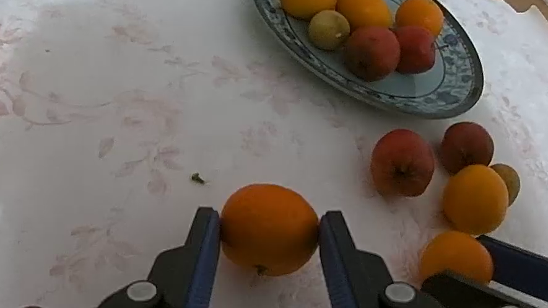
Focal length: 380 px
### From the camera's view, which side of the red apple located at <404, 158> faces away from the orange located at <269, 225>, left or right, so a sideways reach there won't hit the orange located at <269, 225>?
Right

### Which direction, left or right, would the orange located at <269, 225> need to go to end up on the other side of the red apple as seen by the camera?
Right

